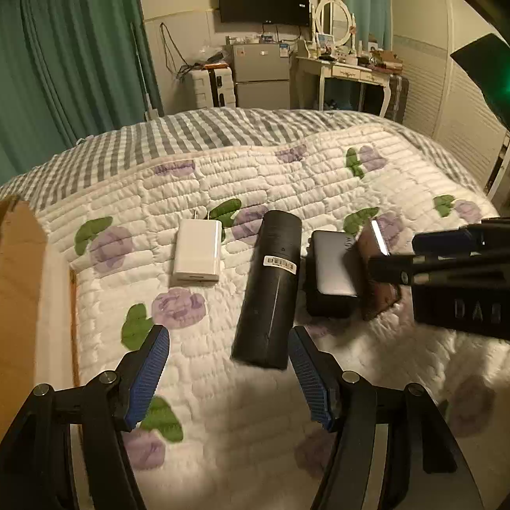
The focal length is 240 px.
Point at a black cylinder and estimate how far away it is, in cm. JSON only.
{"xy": [270, 286], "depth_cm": 18.3}
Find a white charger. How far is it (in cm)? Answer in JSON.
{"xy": [197, 251], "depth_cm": 20.2}
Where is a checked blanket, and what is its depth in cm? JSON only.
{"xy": [197, 133], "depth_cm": 29.0}
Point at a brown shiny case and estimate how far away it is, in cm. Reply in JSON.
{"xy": [381, 294], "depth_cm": 14.2}
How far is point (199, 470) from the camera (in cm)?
11.7
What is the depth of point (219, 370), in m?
0.159
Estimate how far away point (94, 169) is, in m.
0.257
